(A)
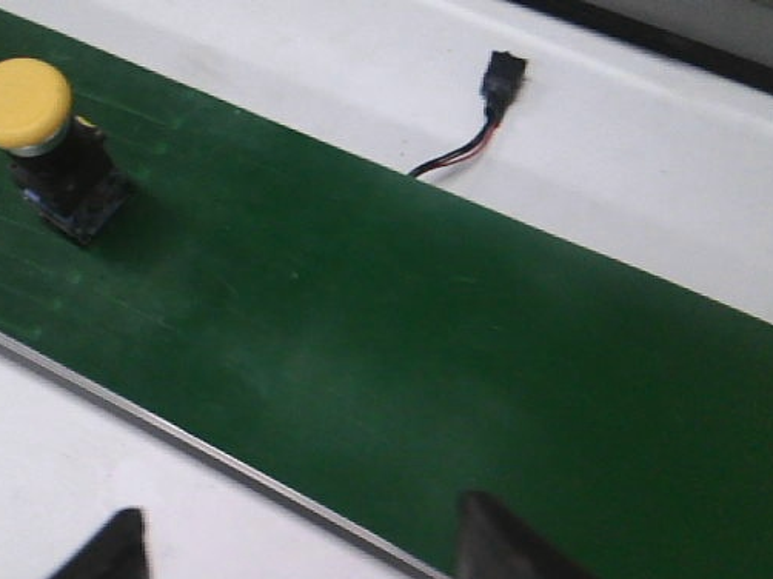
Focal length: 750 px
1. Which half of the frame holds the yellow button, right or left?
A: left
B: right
A
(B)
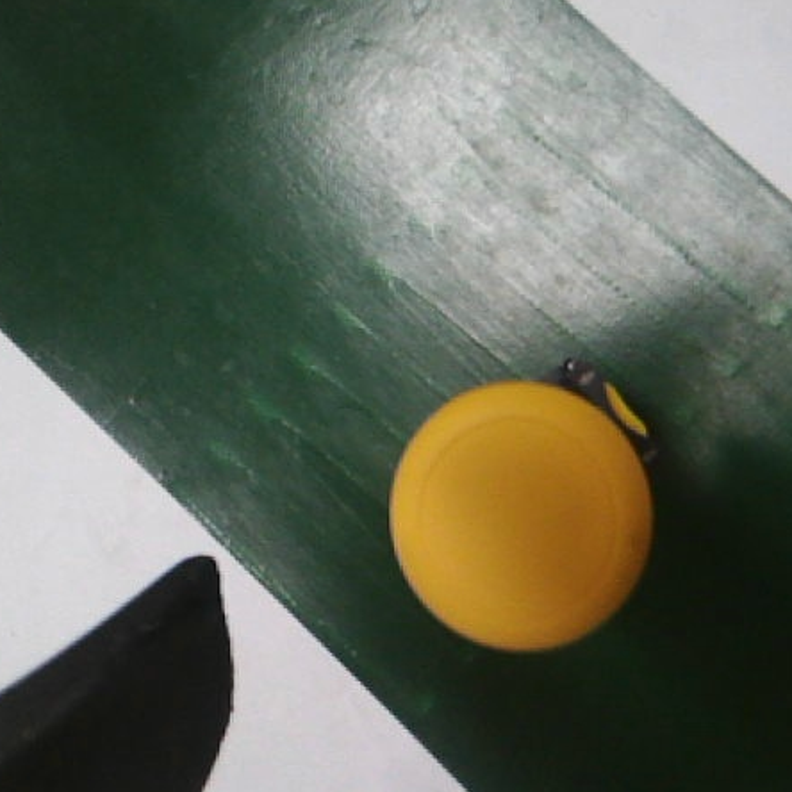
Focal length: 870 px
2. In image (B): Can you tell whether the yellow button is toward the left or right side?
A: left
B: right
B
